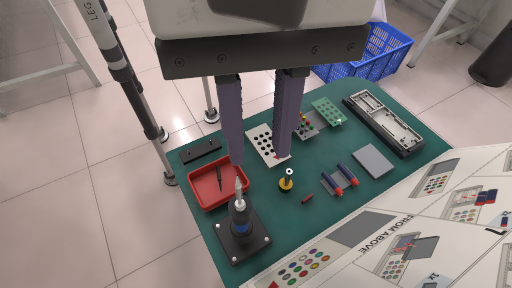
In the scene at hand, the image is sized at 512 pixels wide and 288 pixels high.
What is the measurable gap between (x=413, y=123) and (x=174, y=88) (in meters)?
1.471

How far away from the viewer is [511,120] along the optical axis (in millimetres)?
1568

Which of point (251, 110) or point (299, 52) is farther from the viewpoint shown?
point (251, 110)

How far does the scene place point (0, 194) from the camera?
121.3 cm

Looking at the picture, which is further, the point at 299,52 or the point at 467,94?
the point at 467,94

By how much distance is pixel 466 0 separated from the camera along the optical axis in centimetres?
193.2

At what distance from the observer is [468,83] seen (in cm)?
175.1

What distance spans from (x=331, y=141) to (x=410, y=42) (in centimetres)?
152.3

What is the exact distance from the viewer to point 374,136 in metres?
0.463

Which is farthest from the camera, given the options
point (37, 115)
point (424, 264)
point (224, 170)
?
point (37, 115)

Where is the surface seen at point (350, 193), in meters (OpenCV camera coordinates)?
(0.149, 0.078, 0.398)

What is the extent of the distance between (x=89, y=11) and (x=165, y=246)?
91.4 centimetres

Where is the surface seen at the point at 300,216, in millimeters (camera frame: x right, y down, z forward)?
(66, 108, 375)

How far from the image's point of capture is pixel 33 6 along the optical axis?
7.110ft

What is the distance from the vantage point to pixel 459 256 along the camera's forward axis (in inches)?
8.07

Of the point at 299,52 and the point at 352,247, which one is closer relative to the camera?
the point at 299,52

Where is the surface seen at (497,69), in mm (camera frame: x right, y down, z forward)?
(1571, -485, 1642)

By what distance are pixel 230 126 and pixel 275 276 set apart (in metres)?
0.217

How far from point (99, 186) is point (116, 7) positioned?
173.8cm

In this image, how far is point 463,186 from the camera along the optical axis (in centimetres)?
30.5

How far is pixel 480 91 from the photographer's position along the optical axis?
5.607ft

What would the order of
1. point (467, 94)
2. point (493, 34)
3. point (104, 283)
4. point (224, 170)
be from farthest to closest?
point (493, 34)
point (467, 94)
point (104, 283)
point (224, 170)

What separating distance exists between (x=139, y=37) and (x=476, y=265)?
2.256m
